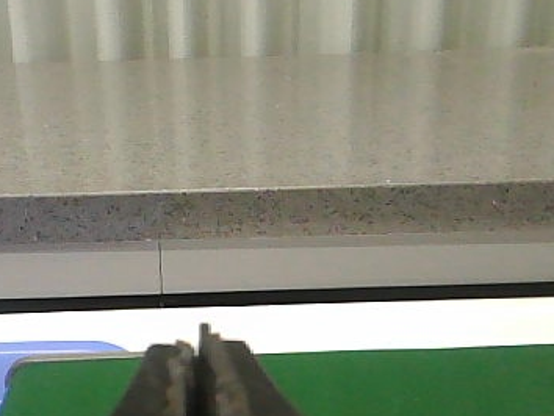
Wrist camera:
The point at (379, 241) or the point at (330, 8), which one's closer?
the point at (379, 241)
What's the camera's distance to the point at (291, 347)? A rough figure will do.
0.53 m
Who's closer to the camera, the point at (510, 180) or the point at (216, 355)?
the point at (216, 355)
How far is the point at (285, 313) from me, looking through this camera? A rough figure will do.
0.58 m
How far is the point at (63, 183) from where the picture was taken? A rough figure will do.
0.57 m
